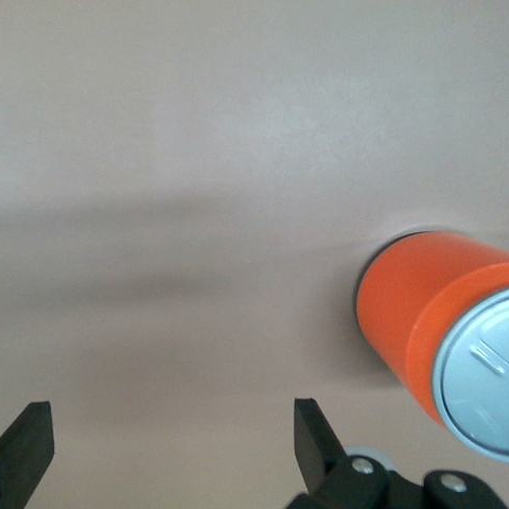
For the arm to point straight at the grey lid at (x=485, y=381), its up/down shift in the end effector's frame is 6.4 centimetres down.
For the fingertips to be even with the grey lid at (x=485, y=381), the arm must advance 16.5 centimetres.
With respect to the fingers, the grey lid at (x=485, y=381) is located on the right.
